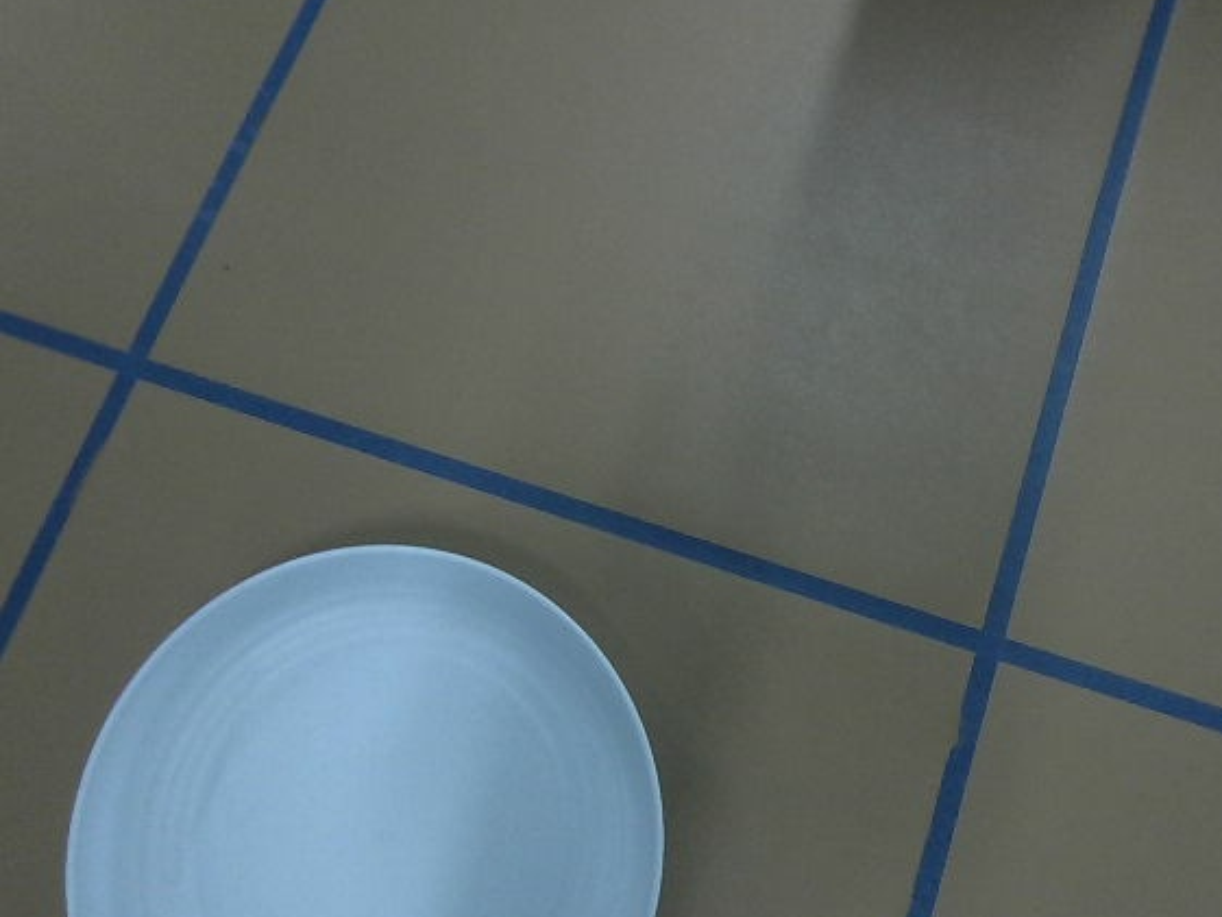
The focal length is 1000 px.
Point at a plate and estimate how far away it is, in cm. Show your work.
Pixel: (371, 791)
Edge pixels: (81, 783), (656, 783)
Size in the image = 656 - 81 = 575 px
Actual size ≈ 22.9 cm
Distance = focal length × actual size / size in the image = 1000 × 22.9 / 575 = 39.8 cm
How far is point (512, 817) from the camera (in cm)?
41.3
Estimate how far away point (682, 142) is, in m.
0.487
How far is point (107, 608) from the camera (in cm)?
43.5
